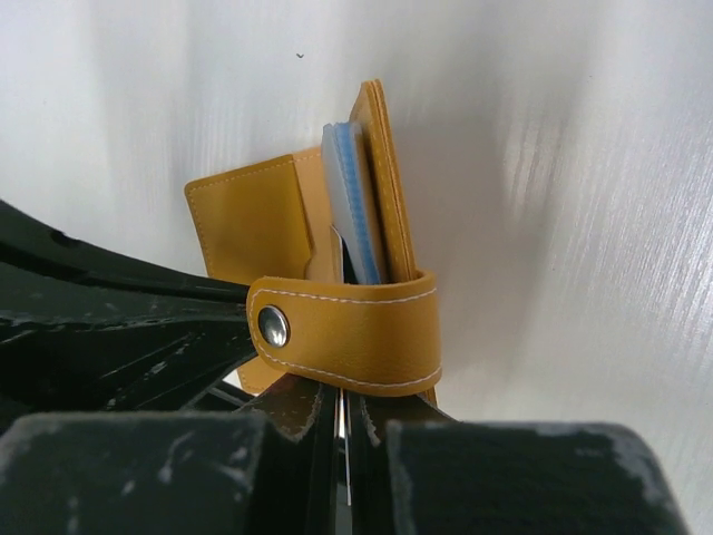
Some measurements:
depth difference (point (251, 61) farther than point (234, 492)) - 14.5 cm
point (123, 200) camera depth - 23.3 cm
distance camera to point (545, 191) - 13.4 cm
line length point (66, 120) to point (442, 77) - 21.7 cm
distance camera to point (100, 73) - 22.0 cm
point (442, 77) depth value - 14.1 cm
depth of point (66, 120) - 24.2 cm
